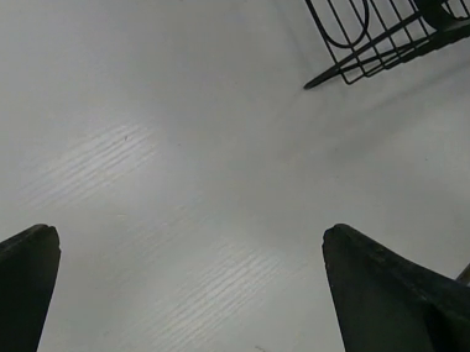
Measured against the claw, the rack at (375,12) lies right.
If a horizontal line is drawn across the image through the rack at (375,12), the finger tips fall below it.
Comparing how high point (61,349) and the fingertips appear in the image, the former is lower.
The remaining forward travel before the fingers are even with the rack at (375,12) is 357 millimeters.
